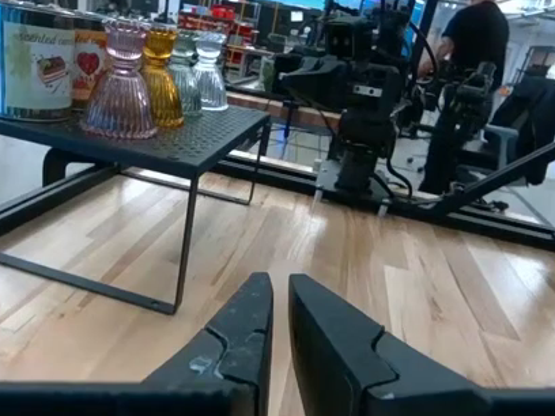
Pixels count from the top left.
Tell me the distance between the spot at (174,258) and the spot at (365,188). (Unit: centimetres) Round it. The distance is about 39 cm.
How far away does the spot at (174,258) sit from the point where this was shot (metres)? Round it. The camera is 0.47 m from the spot at (174,258).
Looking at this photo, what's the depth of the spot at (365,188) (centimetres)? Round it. It's 76 cm away.
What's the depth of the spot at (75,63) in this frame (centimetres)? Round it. Looks like 41 cm.
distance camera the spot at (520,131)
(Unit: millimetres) That's 3063 mm.
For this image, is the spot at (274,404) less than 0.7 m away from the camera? Yes
